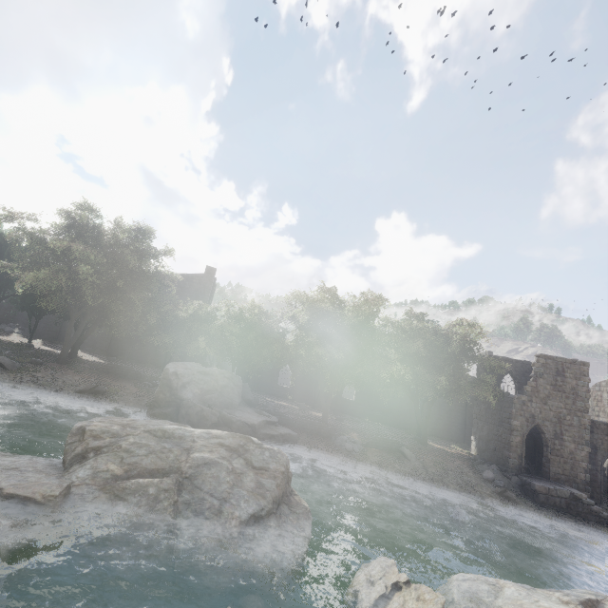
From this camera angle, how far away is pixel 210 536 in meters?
8.71

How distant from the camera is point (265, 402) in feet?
94.0

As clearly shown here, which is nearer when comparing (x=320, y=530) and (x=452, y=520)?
(x=320, y=530)

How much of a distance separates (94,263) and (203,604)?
2142 centimetres

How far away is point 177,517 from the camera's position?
29.3ft

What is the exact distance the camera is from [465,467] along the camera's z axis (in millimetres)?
23891

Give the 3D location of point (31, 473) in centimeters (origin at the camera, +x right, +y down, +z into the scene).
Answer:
(-786, 490, 878)

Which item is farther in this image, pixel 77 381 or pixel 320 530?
pixel 77 381

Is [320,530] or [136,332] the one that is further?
[136,332]

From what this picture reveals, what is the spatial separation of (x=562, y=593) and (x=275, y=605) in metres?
9.47

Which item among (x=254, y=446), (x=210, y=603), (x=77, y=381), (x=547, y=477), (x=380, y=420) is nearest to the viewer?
(x=210, y=603)

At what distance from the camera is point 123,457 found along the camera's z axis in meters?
9.88

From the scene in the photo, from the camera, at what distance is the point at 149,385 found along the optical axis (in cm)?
2273

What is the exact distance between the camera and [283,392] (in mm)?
38469

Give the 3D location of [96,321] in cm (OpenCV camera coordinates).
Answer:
(-1761, 149, 2580)

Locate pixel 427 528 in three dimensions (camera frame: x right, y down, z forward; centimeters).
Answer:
(618, 1121, 1516)

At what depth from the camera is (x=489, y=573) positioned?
41.9 feet

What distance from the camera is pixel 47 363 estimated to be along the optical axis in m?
21.3

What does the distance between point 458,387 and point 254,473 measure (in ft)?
76.6

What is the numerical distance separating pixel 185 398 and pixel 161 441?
784cm

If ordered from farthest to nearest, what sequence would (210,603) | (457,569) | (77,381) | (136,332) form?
1. (136,332)
2. (77,381)
3. (457,569)
4. (210,603)

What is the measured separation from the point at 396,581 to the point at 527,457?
28835 mm

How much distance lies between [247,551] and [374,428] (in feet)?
76.1
